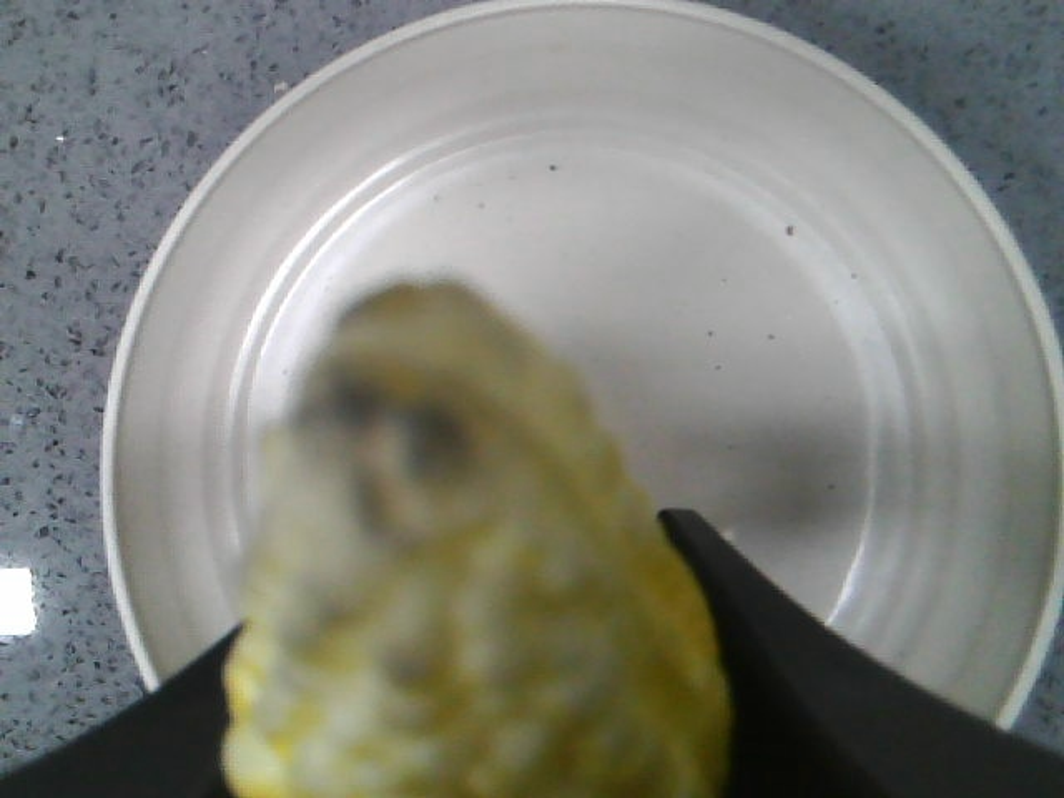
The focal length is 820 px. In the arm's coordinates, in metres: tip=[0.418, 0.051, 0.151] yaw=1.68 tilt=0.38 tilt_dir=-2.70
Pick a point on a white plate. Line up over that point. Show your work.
White plate: pixel (863, 333)
Spot straight below the gripper: (513, 570)
Error right in the image ~ 0.069 m
Error up in the image ~ 0.037 m
Image right, in the arm's axes = (cos(yaw), sin(yaw)) = (cos(1.68), sin(1.68)) = (-0.109, 0.994)
Image up, in the arm's axes = (-sin(yaw), cos(yaw)) = (-0.994, -0.109)
Move = error right * image right + error up * image up = 0.069 * (-0.109, 0.994) + 0.037 * (-0.994, -0.109) = (-0.044, 0.065) m
Goal = tip + move = (0.418, 0.051) + (-0.044, 0.065) = (0.374, 0.116) m
Length of the move = sqrt((-0.044)**2 + 0.065**2) = 0.078 m
Lined up before moving (within 0.02 m)? 0.078 >= 0.02, so no
